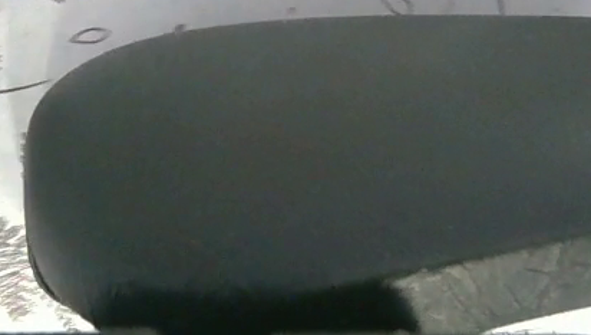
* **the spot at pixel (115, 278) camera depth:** 69 mm
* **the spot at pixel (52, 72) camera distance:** 116 mm
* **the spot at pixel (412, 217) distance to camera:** 77 mm
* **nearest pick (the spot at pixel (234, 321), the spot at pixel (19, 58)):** the spot at pixel (234, 321)
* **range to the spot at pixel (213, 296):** 69 mm
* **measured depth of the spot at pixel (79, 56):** 117 mm
